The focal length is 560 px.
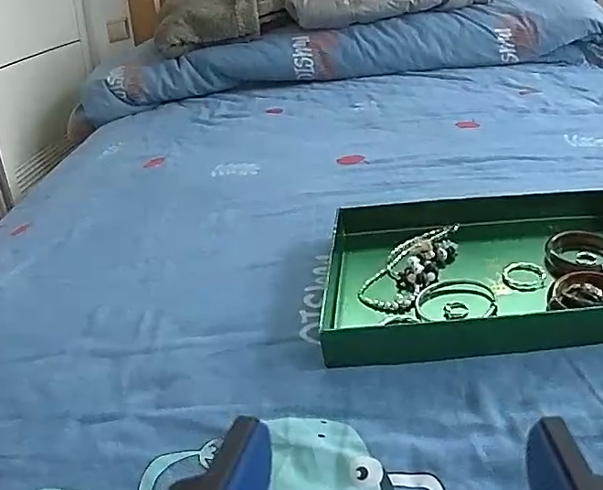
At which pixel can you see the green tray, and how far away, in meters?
[502, 333], 0.386 meters

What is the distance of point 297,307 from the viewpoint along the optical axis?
19.49 inches

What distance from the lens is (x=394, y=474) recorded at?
32.4 centimetres

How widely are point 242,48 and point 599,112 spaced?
2.994ft

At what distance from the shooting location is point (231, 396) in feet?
1.341

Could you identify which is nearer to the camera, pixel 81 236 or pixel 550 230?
pixel 550 230

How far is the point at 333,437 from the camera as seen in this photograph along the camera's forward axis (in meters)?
0.358

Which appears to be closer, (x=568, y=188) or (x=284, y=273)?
(x=284, y=273)

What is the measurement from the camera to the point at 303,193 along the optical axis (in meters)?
0.739

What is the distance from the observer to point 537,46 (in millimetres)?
1369

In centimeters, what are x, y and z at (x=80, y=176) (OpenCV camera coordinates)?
(-43.4, -13.4, 103.4)

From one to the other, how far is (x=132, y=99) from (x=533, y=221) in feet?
3.930

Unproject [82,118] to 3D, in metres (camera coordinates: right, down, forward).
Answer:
(-0.630, -0.358, 1.486)

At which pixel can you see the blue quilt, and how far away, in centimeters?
(189,303), 53.8 centimeters

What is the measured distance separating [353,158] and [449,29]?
0.765m

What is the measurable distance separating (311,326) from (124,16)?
6.085 feet

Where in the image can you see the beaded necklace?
(411, 260)

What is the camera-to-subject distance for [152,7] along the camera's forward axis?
1.837 metres

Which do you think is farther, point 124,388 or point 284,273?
point 284,273

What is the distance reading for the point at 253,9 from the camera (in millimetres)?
1409
